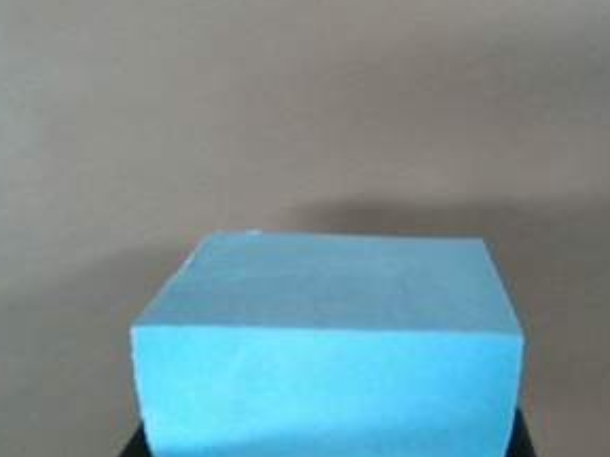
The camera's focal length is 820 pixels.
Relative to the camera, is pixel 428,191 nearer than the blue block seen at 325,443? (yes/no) No
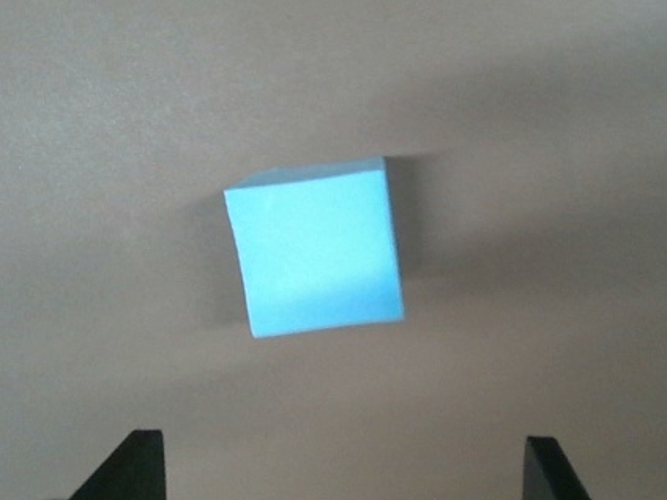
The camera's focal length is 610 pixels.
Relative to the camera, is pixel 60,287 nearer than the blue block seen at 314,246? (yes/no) No
